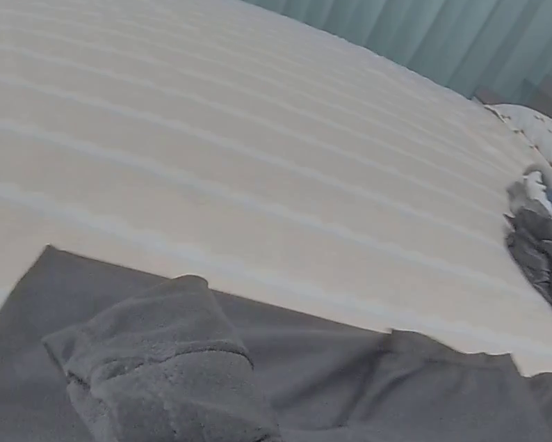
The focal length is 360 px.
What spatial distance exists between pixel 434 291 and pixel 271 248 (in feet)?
0.505

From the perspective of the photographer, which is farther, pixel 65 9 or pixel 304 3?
pixel 304 3

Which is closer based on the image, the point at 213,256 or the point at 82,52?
the point at 213,256

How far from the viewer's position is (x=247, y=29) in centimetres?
78.0

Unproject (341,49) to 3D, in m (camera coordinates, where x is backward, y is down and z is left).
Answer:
(-0.970, -0.481, -0.183)

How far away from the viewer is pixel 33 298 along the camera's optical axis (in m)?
0.163

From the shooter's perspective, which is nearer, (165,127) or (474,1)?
(165,127)

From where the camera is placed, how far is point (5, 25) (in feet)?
1.424

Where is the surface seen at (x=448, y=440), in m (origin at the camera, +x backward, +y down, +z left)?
(-0.177, 0.127, -0.104)

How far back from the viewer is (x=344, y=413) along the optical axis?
176 mm

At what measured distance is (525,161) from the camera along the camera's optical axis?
823 mm

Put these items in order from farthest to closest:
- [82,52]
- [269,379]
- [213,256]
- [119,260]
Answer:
1. [82,52]
2. [213,256]
3. [119,260]
4. [269,379]

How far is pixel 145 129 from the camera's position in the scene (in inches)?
12.95

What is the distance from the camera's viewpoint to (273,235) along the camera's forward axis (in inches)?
11.02

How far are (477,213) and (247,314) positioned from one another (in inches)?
16.02

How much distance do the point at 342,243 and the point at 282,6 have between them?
140.5 centimetres

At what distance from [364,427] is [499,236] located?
15.12 inches

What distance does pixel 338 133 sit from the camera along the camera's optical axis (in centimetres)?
48.1

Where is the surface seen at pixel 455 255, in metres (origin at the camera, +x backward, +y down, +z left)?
(-0.360, 0.033, -0.190)

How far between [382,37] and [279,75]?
1088 millimetres

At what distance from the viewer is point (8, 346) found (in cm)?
14.0

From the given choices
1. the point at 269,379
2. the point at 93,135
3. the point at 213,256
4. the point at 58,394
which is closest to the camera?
the point at 58,394
